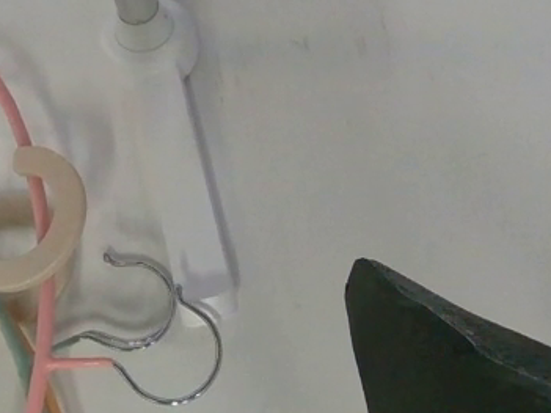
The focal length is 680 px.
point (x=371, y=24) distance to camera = 43.3 cm.
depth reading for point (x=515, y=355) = 9.9 cm.
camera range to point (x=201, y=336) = 35.4 cm.
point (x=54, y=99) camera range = 41.7 cm.
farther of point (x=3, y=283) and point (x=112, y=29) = Point (x=112, y=29).
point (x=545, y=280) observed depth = 36.6 cm.
